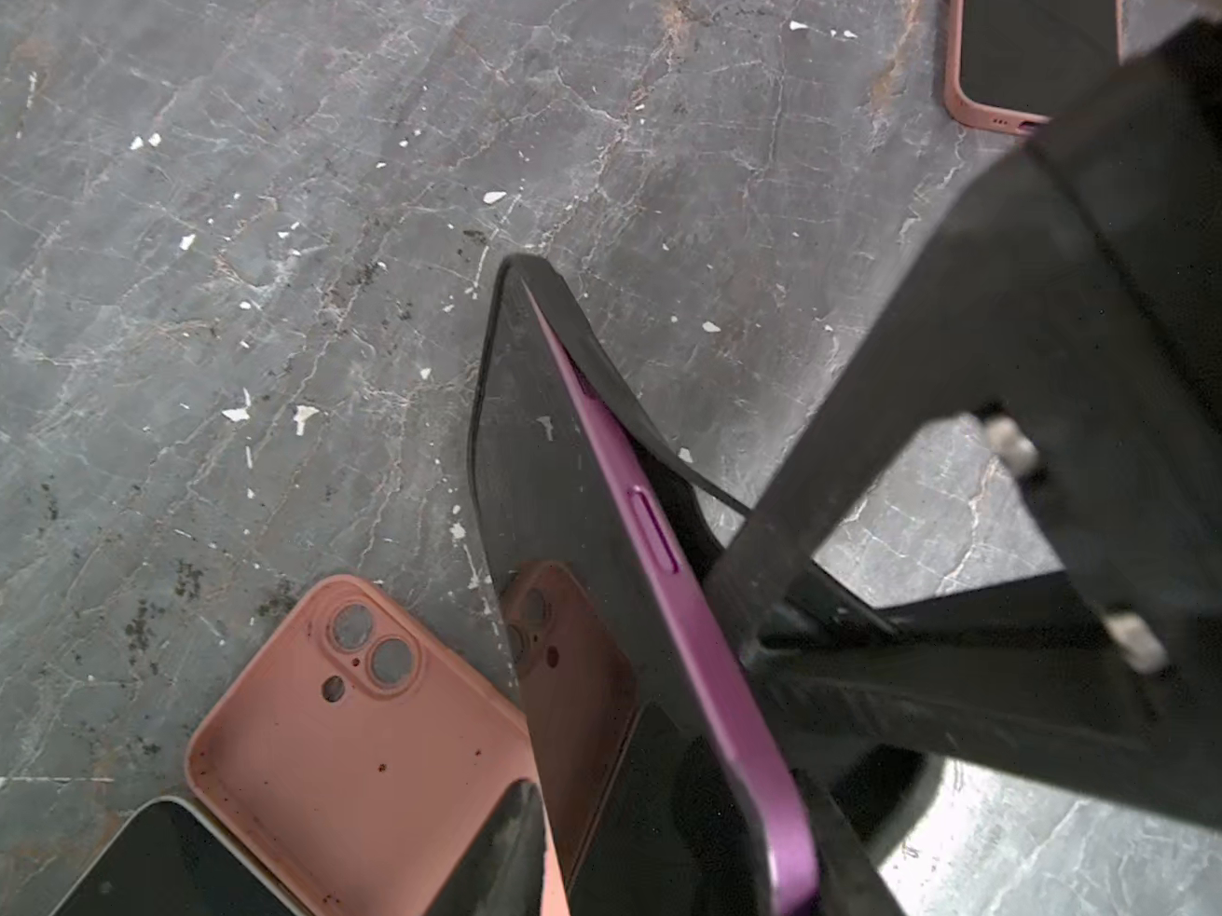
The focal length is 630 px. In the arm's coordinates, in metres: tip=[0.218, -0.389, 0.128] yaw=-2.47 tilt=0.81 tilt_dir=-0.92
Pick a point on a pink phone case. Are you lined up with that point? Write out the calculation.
Pink phone case: pixel (359, 750)
Going straight down, the gripper lands at: (653, 760)
Offset right in the image ≈ -0.094 m
Offset up in the image ≈ 0.003 m
Image right, in the arm's axes = (cos(yaw), sin(yaw)) = (cos(-2.47), sin(-2.47)) = (-0.783, -0.622)
Image up, in the arm's axes = (-sin(yaw), cos(yaw)) = (0.622, -0.783)
Move = offset right * image right + offset up * image up = -0.094 * (-0.783, -0.622) + 0.003 * (0.622, -0.783) = (0.075, 0.056) m
Target = tip + move = (0.218, -0.389) + (0.075, 0.056) = (0.293, -0.333) m
Length of the move = sqrt(0.075^2 + 0.056^2) = 0.094 m
Lined up (within 0.02 m)? 0.094 >= 0.02, so no
